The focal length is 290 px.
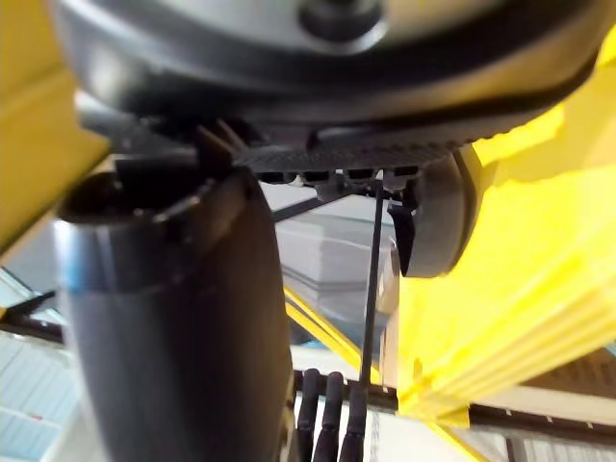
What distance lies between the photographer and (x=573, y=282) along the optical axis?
12.9cm

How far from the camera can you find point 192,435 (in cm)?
4.7

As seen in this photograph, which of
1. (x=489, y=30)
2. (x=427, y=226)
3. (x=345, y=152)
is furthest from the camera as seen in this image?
(x=427, y=226)

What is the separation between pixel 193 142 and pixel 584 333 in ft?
0.59

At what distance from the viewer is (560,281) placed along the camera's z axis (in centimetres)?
13.6

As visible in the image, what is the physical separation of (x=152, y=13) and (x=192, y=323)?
0.150ft

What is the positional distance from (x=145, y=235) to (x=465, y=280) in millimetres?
246

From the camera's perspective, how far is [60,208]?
1.56 inches

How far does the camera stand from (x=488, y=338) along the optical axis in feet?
0.62

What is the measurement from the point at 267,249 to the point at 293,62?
0.120 ft

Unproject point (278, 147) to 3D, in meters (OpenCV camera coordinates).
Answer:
(-0.008, -0.020, 0.063)

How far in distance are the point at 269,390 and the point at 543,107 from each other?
0.08 meters

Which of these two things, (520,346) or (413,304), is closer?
(520,346)

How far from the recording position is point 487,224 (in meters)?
0.21

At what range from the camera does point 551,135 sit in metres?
0.16

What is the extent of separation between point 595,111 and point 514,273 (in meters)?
0.09

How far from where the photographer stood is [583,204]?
130 mm

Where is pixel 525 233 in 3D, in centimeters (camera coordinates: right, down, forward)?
(12.2, -0.3, 17.0)

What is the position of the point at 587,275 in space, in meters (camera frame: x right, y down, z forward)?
(0.114, 0.015, 0.121)

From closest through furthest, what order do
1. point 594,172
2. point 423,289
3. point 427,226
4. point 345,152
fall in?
point 345,152 → point 594,172 → point 427,226 → point 423,289

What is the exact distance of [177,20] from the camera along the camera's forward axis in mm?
41

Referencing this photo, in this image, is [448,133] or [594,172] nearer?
[448,133]

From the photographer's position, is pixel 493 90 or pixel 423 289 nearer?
pixel 493 90
